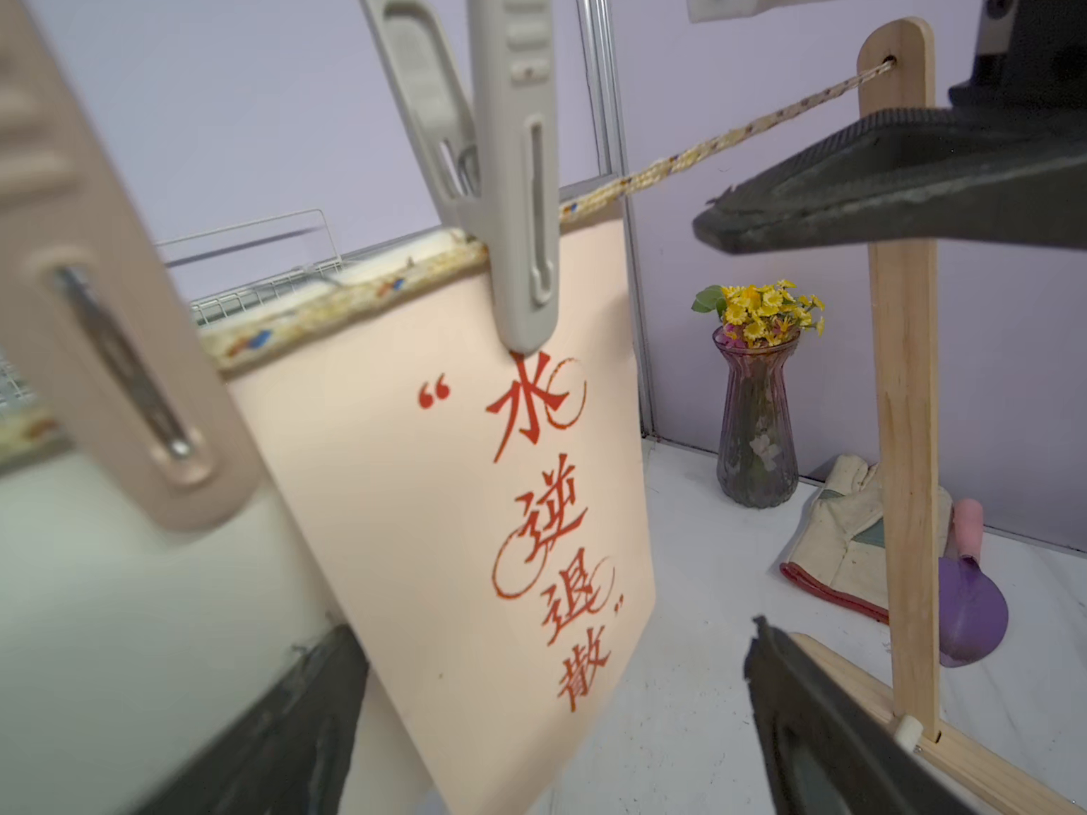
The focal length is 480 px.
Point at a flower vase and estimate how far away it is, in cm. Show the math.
Pixel: (759, 469)
Opposite edges: (756, 347), (756, 507)
Size in the image = 507 - 347 = 160 px
Real size ~ 20.5 cm
Distance = focal length * real size / size in the image = 480 * 20.5 / 160 = 61.5 cm
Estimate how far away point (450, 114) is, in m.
0.084
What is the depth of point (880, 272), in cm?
24.6
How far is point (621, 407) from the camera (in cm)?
14.5
